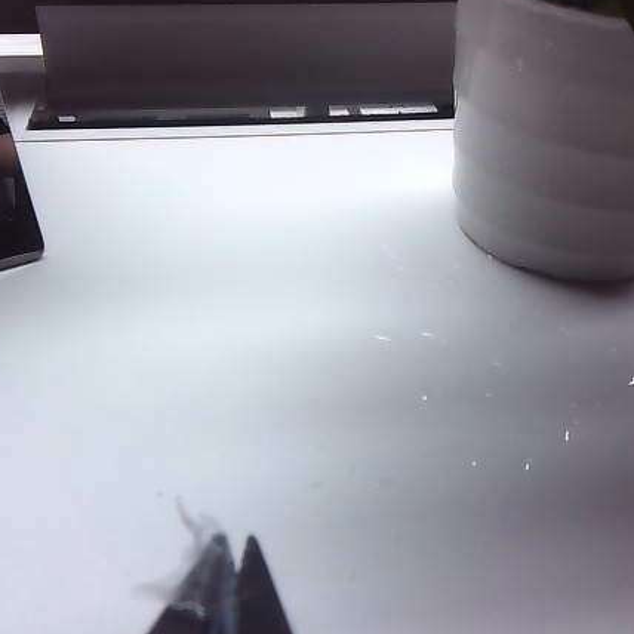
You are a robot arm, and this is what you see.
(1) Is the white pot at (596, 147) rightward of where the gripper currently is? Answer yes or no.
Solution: yes
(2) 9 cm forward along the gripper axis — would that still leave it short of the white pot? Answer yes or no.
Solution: yes
